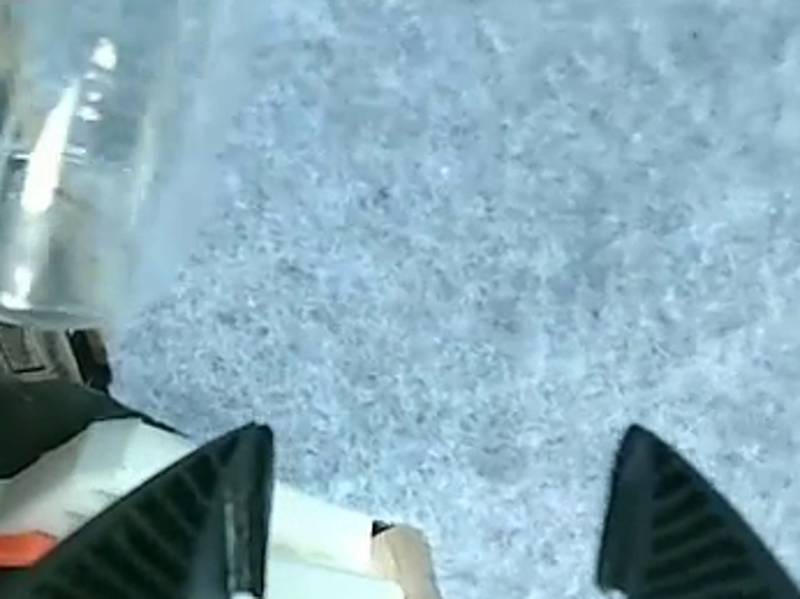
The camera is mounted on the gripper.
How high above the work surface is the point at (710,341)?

0.000 m

